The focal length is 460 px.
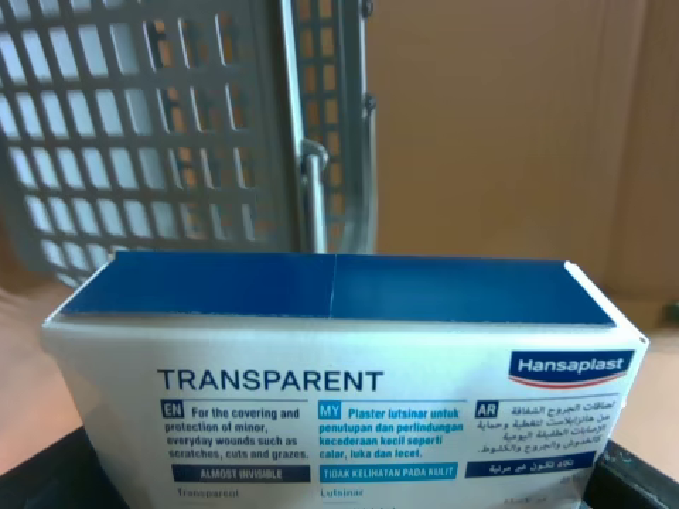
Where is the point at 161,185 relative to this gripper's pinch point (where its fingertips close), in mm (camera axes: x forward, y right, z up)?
(204, -116, 79)

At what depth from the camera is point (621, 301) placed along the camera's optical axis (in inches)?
28.63

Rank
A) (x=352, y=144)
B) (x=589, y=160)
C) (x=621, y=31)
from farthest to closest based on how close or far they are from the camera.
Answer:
(x=589, y=160) > (x=621, y=31) > (x=352, y=144)

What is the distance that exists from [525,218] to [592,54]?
242 millimetres

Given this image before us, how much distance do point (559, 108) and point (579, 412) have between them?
0.688m

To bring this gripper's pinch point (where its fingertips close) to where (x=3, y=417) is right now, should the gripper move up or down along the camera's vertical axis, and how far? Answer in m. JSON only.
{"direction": "down", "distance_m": 0.103}

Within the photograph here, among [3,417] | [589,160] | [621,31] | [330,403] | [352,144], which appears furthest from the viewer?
[589,160]

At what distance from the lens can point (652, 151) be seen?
2.128 ft

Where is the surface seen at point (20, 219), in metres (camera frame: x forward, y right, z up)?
(0.356, -0.249, 0.027)

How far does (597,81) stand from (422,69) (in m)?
0.241

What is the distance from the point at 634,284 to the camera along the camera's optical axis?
0.715 meters

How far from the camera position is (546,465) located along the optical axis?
6.8 cm

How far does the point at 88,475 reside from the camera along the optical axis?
0.070m

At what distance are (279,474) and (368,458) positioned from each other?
0.013 m

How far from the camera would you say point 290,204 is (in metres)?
0.277

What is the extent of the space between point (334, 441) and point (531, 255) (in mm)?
732

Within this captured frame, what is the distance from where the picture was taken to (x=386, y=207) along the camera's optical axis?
0.735m

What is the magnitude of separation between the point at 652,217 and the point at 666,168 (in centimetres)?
7.2

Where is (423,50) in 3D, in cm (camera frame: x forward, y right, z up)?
(64.3, 11.9, 28.8)

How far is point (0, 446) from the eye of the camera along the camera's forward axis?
38.3cm

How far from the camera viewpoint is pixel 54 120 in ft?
0.990

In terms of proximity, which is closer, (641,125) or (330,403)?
(330,403)

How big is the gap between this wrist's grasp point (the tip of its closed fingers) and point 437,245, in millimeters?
673

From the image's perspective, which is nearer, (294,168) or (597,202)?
(294,168)

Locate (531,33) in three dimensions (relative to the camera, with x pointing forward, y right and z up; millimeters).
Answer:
(618, 261, 301)

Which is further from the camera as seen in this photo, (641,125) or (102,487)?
(641,125)

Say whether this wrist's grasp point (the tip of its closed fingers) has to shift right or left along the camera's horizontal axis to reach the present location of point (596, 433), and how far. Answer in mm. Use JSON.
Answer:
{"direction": "right", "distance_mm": 37}
